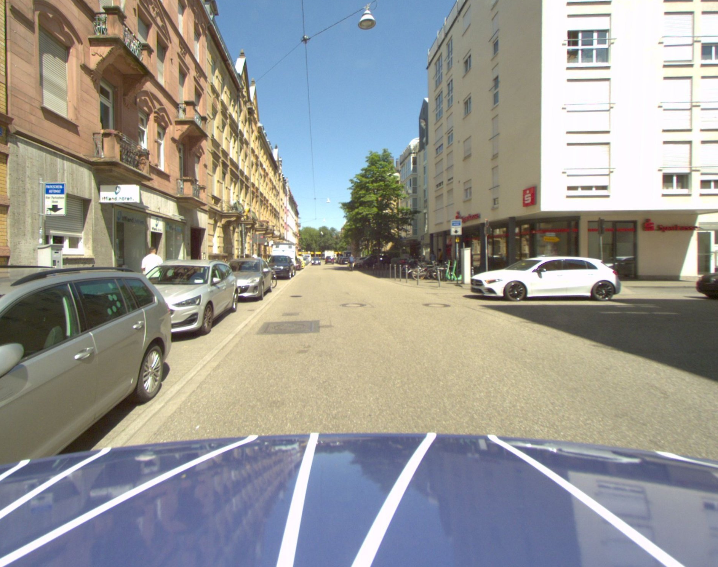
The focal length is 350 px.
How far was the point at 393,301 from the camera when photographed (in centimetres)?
1235

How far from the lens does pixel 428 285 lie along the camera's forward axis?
18049 mm

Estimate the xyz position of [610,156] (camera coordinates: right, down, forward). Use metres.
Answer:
(10.32, -5.37, 15.68)

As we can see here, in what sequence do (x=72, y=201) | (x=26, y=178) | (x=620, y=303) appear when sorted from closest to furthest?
(x=26, y=178), (x=72, y=201), (x=620, y=303)

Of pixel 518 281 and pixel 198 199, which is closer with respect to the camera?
pixel 518 281

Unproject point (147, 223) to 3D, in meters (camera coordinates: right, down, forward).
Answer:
(-8.09, -2.26, 12.12)

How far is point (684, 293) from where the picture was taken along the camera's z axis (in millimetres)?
16094

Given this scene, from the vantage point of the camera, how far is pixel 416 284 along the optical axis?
62.4 ft

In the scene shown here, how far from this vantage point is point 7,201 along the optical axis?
6227mm

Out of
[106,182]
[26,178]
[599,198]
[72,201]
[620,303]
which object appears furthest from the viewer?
[599,198]

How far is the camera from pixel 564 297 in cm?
1144

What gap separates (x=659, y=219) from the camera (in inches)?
733

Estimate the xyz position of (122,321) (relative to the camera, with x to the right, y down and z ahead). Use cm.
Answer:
(-247, 39, 333)

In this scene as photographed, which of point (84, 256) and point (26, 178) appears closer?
point (26, 178)

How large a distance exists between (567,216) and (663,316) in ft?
30.2

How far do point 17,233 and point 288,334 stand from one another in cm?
628

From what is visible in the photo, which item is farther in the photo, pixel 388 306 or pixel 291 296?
pixel 291 296

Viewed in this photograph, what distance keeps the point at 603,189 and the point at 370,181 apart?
2271 cm

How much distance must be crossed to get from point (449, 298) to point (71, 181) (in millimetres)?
12465

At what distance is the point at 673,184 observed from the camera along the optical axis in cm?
1625

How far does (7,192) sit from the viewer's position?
6251mm

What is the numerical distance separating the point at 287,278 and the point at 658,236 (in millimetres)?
19341

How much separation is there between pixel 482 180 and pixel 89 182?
775 inches
